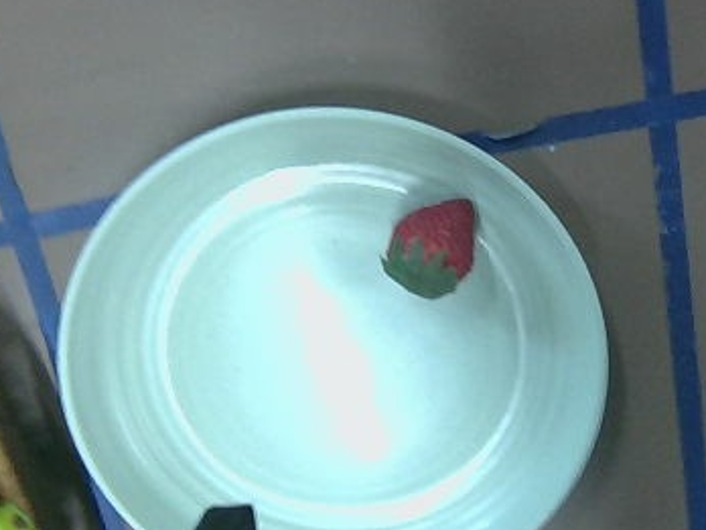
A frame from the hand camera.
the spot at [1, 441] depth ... 35.6 cm
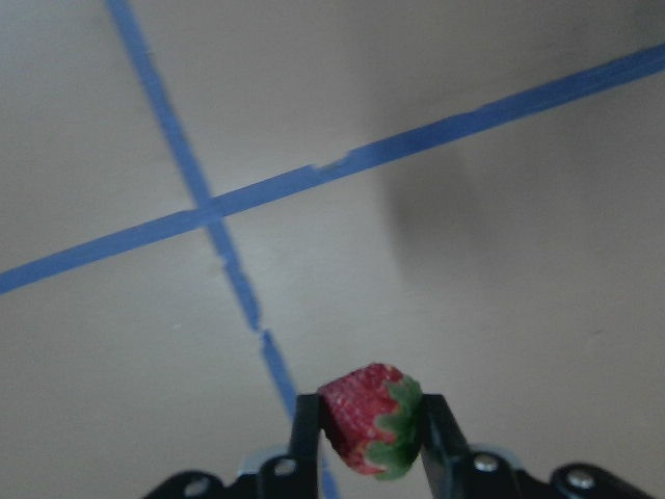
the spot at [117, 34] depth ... 20.4 cm
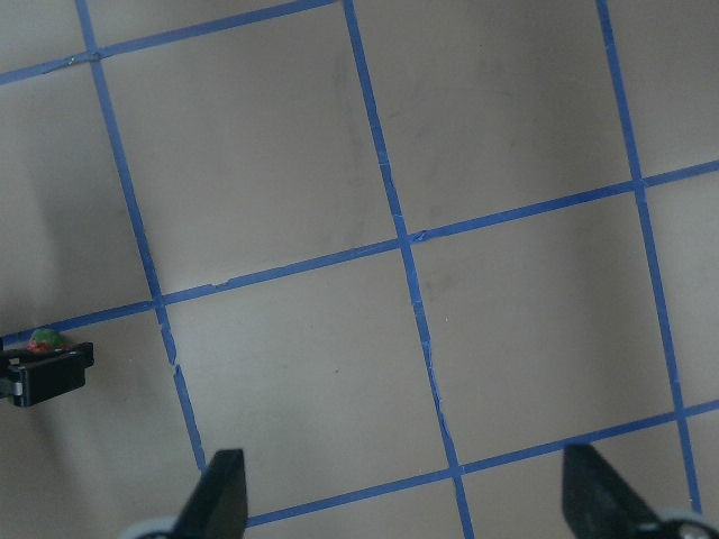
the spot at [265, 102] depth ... 48.7 cm
